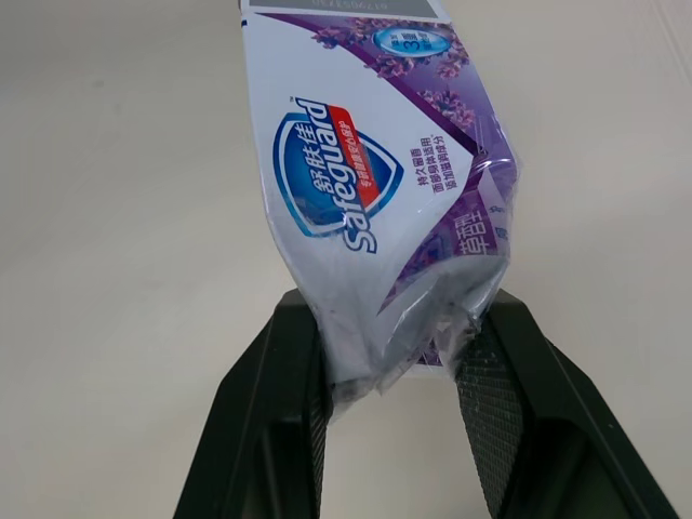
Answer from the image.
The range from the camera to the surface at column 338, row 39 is 103 millimeters.
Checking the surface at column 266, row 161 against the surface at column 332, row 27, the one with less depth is the surface at column 266, row 161.
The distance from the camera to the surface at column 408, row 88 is 98 millimeters.
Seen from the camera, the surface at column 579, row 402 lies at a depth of 61 millimeters.
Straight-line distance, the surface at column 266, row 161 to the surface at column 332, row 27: 46 millimeters.
